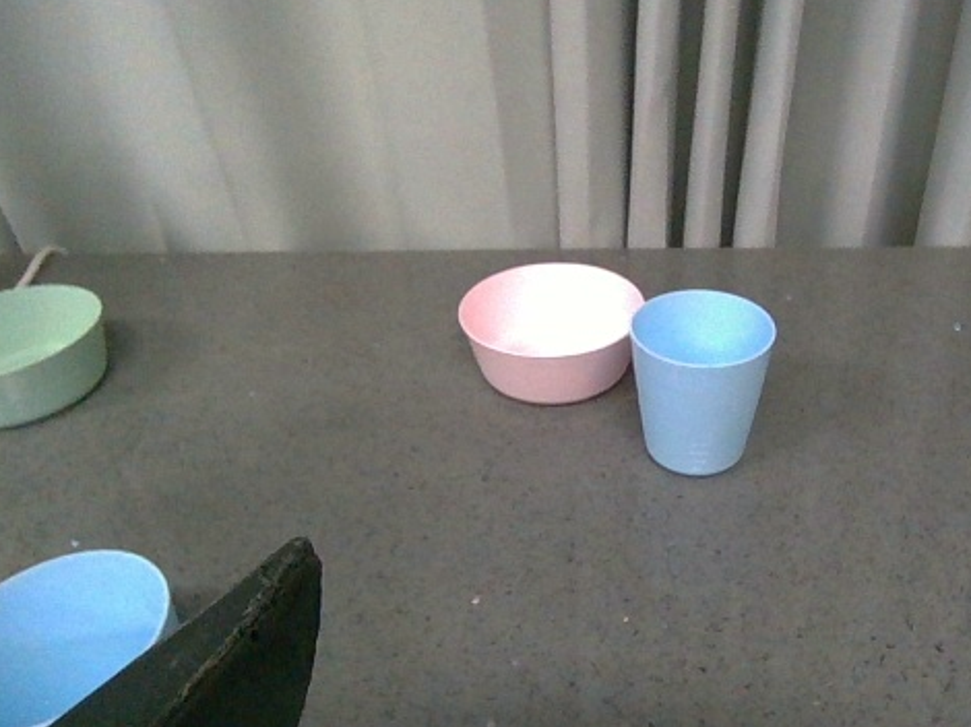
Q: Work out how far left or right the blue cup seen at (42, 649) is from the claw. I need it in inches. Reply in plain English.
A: The side-to-side move that centers the gripper on the blue cup seen at (42, 649) is 8.7 inches left.
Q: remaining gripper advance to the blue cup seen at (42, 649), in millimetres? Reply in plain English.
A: Counting only the direction the gripper points, the blue cup seen at (42, 649) is ahead of the jaw tips by 144 millimetres.
